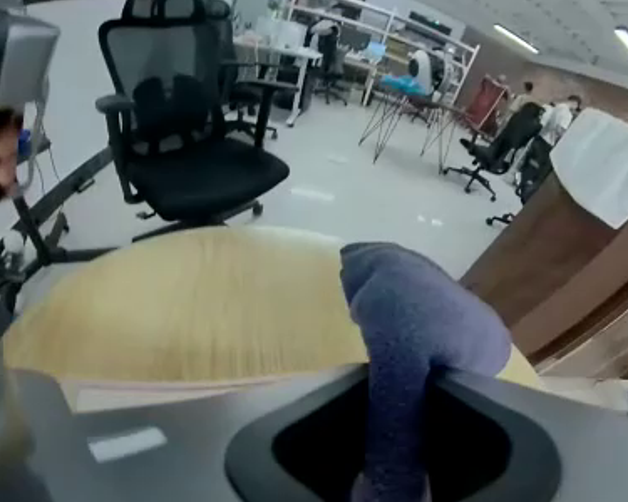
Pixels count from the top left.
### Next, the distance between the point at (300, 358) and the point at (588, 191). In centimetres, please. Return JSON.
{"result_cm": 67}

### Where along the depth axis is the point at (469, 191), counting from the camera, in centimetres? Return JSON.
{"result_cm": 222}

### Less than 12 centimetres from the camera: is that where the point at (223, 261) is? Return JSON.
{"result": false}

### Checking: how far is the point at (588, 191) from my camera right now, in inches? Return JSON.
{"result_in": 13}

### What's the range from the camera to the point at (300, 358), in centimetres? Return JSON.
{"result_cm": 22}

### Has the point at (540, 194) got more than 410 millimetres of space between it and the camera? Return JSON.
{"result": true}

